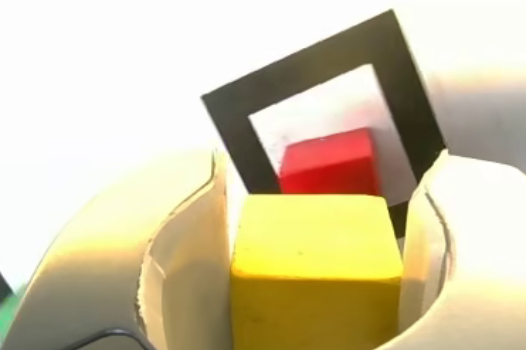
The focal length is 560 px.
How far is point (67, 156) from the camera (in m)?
0.301
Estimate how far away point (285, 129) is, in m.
0.270
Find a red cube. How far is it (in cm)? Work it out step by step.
Position in the image: (338, 165)
Edges: (282, 161), (376, 161)
Apparent span = 376 - 282 = 94 px
Real span ≈ 4.2 cm
Depth = focal length * real span / apparent span = 560 * 4.2 / 94 = 25.0 cm
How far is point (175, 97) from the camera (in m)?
0.274
